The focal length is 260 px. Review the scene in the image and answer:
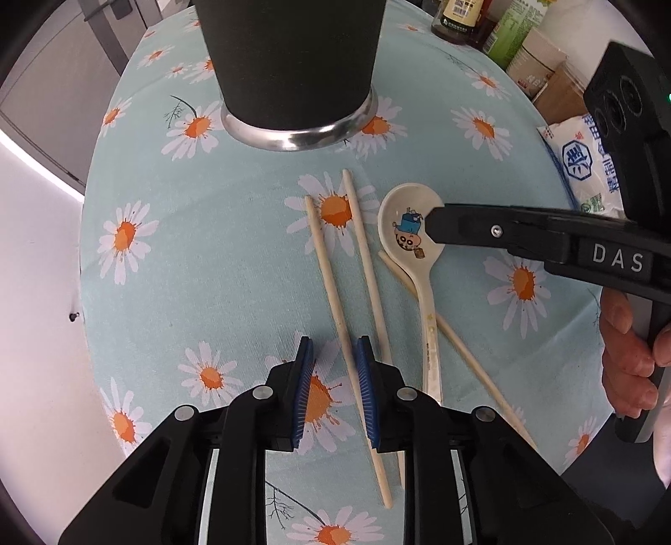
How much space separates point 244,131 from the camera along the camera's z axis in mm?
146

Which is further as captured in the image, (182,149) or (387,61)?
(387,61)

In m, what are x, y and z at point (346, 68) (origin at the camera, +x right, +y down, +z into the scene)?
(0.005, -0.116, 0.107)

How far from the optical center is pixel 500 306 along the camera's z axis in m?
0.14

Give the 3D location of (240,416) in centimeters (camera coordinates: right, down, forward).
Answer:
(-2.8, 4.0, 6.5)

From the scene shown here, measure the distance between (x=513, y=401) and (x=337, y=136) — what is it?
210 millimetres

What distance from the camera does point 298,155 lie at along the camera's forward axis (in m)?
0.15

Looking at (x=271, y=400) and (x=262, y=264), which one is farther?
(x=262, y=264)

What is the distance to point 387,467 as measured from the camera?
11.7 centimetres

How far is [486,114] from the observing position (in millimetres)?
172

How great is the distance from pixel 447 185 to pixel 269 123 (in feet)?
0.40

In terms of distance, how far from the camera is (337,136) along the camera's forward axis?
15.2 cm

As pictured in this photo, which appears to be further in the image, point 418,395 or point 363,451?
point 363,451

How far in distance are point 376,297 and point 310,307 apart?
3.5 centimetres

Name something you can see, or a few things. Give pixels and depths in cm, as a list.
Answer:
- white cartoon spoon (413, 234): 14.0 cm
- tall black utensil cup (293, 63): 9.2 cm

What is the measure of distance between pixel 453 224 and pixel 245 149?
13.7cm

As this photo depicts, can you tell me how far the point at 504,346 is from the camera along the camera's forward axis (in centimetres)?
13.4

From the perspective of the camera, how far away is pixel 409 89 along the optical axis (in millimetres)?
171
